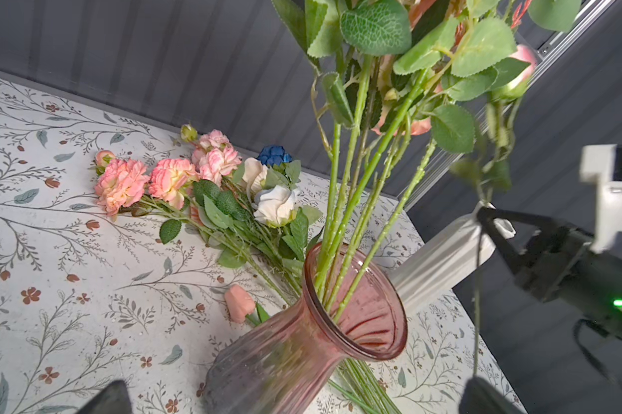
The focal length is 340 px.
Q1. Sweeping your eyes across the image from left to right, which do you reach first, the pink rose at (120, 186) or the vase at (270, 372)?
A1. the pink rose

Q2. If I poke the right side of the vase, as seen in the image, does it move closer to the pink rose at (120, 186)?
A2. yes

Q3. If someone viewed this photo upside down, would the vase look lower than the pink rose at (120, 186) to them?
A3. no

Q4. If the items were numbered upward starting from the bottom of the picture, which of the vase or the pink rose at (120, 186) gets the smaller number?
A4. the vase

